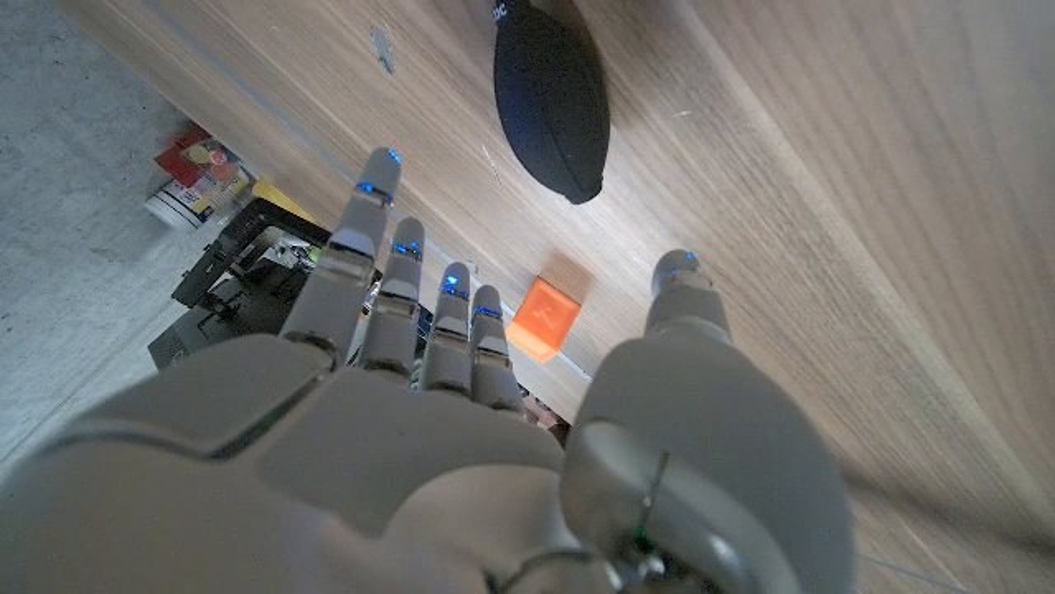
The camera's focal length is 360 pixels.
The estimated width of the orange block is 5 cm.
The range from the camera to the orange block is 37 cm.
